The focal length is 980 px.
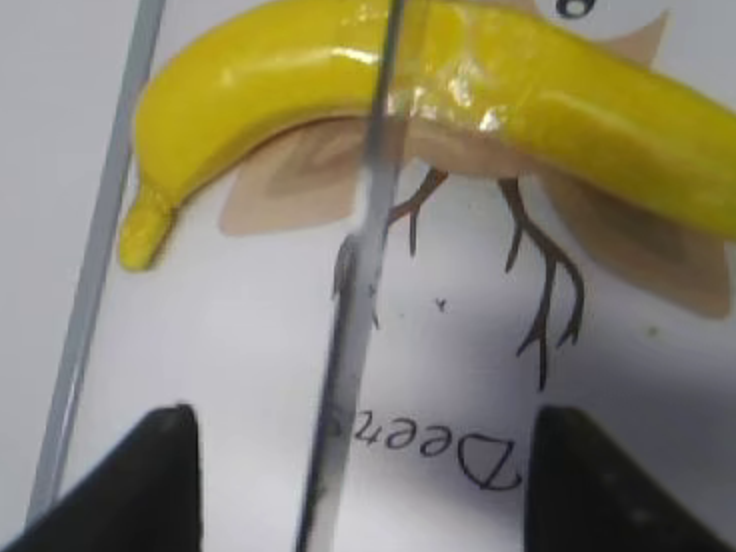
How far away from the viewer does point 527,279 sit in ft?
0.816

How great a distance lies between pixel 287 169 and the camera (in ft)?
0.849

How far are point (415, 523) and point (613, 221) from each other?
0.091 meters

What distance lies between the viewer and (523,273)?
0.249 m

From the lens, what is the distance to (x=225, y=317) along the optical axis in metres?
0.259

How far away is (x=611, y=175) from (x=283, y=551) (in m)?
0.125

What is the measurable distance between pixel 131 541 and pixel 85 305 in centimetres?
18.7

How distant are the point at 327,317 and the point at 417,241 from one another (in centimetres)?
3.1

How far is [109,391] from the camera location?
0.264 m

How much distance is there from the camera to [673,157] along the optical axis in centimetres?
22.2

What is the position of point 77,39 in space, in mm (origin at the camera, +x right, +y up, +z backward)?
(-82, 67, -272)

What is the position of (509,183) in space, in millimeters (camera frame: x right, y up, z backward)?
(36, 24, -251)

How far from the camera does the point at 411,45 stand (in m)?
0.244

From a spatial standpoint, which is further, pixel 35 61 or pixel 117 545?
pixel 35 61

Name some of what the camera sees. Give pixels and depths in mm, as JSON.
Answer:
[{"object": "blade", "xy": [373, 273], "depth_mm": 256}]

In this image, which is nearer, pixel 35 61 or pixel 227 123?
pixel 227 123

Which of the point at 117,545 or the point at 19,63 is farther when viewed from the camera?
the point at 19,63

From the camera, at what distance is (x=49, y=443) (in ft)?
0.878
